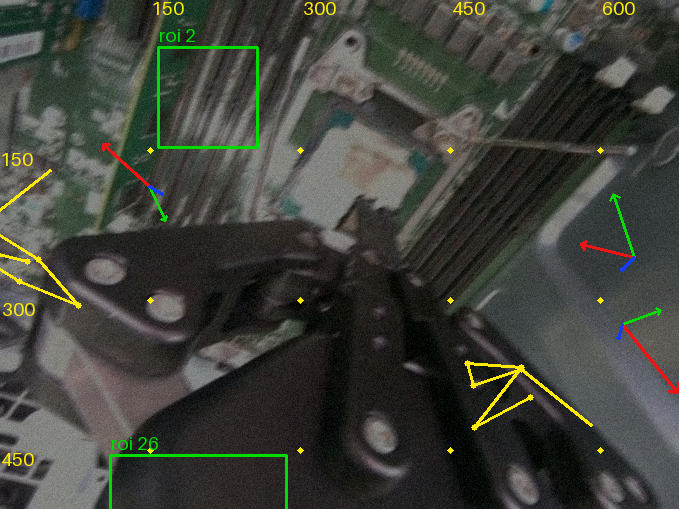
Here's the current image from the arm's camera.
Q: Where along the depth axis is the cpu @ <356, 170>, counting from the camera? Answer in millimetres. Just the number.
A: 176
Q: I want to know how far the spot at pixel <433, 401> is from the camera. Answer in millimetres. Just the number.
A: 85
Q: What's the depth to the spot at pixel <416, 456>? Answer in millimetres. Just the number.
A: 69
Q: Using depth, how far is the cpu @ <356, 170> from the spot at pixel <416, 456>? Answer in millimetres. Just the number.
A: 127
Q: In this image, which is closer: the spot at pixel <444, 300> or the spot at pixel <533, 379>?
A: spot at pixel <533, 379>
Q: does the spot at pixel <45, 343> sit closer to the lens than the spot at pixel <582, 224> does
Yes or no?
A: Yes
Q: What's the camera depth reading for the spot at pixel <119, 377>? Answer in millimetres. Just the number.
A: 64
